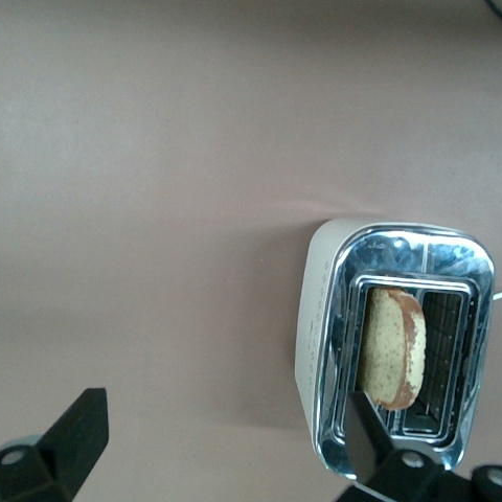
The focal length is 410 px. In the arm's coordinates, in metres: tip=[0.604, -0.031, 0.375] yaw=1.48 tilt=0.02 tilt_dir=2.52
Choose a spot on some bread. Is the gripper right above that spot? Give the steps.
Bread: at (390, 373)
Where the gripper would land: (242, 271)
Gap right in the picture ≈ 0.127 m
Gap up in the picture ≈ -0.062 m
Picture right, in the arm's axes = (cos(yaw), sin(yaw)) = (cos(1.48), sin(1.48)) = (0.091, 0.996)
Picture up, in the arm's axes = (-sin(yaw), cos(yaw)) = (-0.996, 0.091)
Move = gap right · picture right + gap up · picture up = 0.127 · (0.091, 0.996) + (-0.062) · (-0.996, 0.091) = (0.073, 0.121) m
Target = tip + move = (0.604, -0.031) + (0.073, 0.121) = (0.677, 0.090) m
Distance to move = √(0.073² + 0.121²) = 0.141 m
Lined up (within 0.02 m)? 0.141 ≥ 0.02, so no
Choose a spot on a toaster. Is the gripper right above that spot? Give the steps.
Toaster: at (438, 264)
Where the gripper would land: (242, 271)
Gap right in the picture ≈ 0.177 m
Gap up in the picture ≈ 0.028 m
Picture right, in the arm's axes = (cos(yaw), sin(yaw)) = (cos(1.48), sin(1.48)) = (0.091, 0.996)
Picture up, in the arm's axes = (-sin(yaw), cos(yaw)) = (-0.996, 0.091)
Move = gap right · picture right + gap up · picture up = 0.177 · (0.091, 0.996) + 0.028 · (-0.996, 0.091) = (-0.012, 0.179) m
Target = tip + move = (0.604, -0.031) + (-0.012, 0.179) = (0.592, 0.148) m
Distance to move = √((-0.012)² + 0.179²) = 0.179 m
Lined up (within 0.02 m)? 0.179 ≥ 0.02, so no
